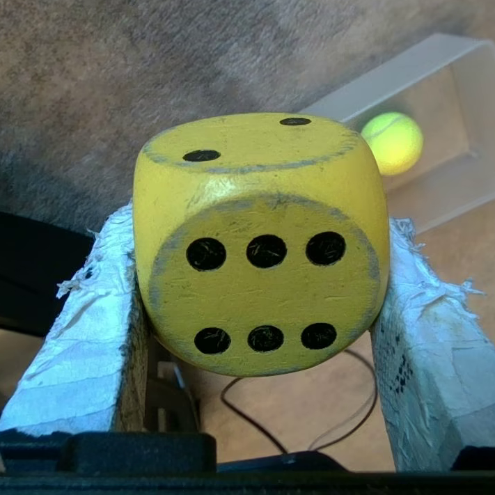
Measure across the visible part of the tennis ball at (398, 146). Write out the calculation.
Real size: about 6.7 cm
Edges: (382, 114), (410, 169)
Size in the image = sqrt((410 - 382)^2 + (169 - 114)^2) = 62 px
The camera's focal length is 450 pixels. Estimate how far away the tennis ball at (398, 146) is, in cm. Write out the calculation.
Distance from the camera = focal length * real size / size in the image = 450 * 6.7 / 62 = 48.6 cm
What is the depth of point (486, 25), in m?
0.450
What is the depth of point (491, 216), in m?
0.596
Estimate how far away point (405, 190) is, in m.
0.560
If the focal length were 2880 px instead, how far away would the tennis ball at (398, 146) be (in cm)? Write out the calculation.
Distance from the camera = focal length * real size / size in the image = 2880 * 6.7 / 62 = 311.2 cm
